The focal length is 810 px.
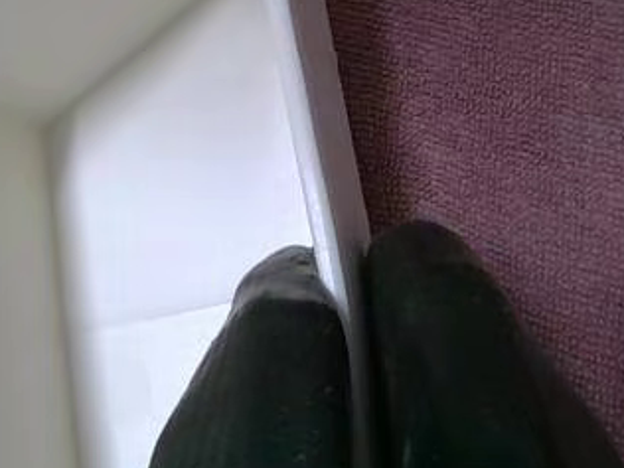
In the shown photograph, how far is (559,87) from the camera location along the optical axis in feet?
0.358

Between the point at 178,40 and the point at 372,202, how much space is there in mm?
48

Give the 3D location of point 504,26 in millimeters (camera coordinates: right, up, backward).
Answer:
(27, 29, -113)

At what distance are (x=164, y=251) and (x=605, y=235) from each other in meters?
0.069

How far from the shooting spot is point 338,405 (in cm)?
6.8

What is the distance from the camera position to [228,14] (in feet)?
0.435

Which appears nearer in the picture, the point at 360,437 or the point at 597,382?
the point at 360,437

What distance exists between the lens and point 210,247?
0.131 m

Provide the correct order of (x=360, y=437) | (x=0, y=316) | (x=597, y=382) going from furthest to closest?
(x=0, y=316) > (x=597, y=382) > (x=360, y=437)

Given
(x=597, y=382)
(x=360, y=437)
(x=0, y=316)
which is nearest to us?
(x=360, y=437)

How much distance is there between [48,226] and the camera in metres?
0.143

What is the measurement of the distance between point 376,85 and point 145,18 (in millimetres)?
43

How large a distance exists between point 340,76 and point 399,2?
0.045 feet

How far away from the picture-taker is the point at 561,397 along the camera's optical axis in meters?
0.066

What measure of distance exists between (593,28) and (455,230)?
33 mm

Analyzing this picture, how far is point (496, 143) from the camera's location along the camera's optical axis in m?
0.111

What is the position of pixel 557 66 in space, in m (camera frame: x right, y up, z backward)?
(0.033, 0.023, -0.110)

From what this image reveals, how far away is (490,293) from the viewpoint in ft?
0.263

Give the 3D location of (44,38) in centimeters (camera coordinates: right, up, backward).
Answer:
(-4.4, 3.2, -12.9)

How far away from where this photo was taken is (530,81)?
0.363ft

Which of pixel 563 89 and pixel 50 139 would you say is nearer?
pixel 563 89

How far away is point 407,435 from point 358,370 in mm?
16
